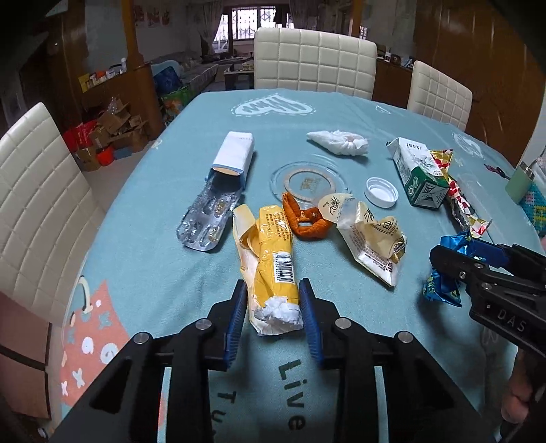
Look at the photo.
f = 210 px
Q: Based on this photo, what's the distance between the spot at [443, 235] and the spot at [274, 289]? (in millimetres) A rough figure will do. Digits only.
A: 212
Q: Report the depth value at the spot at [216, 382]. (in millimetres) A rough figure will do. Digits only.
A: 106
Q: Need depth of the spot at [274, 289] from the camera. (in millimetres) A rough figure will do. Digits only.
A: 108
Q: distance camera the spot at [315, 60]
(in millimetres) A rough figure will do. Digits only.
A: 477
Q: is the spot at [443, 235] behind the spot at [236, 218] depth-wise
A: yes
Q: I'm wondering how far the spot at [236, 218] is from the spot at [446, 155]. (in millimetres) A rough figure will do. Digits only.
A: 355
